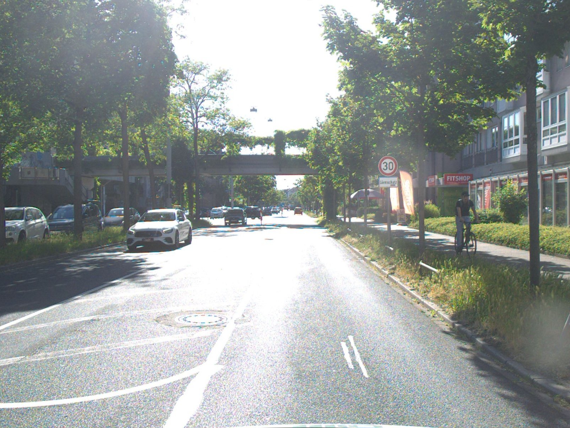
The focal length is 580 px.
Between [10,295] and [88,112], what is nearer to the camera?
[10,295]

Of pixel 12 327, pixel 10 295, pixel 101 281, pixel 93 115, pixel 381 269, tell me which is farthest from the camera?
pixel 93 115

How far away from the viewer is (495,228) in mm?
21679

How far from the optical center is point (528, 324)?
6.74 meters

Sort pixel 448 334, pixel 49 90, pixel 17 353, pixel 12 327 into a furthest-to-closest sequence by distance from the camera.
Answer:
pixel 49 90 > pixel 12 327 > pixel 448 334 > pixel 17 353

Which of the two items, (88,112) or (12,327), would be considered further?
(88,112)

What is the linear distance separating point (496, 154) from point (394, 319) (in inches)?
1257

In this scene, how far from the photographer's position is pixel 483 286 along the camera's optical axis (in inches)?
373

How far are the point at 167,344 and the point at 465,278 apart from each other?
5.86m

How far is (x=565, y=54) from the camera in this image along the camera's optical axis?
740 centimetres

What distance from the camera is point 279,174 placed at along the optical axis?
59.4 meters

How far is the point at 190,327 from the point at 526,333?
4.16m

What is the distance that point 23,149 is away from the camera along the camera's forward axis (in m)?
43.1

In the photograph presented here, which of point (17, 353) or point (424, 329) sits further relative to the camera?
point (424, 329)

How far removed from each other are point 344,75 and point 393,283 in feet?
15.5

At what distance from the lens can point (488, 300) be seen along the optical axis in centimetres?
854

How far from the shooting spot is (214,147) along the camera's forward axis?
49737 mm

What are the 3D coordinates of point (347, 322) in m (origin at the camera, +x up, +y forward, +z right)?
(-1.45, 8.02, 0.88)

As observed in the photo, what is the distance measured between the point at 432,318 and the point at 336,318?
4.80ft

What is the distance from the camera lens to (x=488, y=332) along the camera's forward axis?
7.09 meters

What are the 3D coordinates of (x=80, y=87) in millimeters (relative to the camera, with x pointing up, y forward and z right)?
(4602, 22244, -7793)

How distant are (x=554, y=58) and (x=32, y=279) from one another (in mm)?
11752

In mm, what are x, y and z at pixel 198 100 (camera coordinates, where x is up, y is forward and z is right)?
(8975, 48195, -7149)
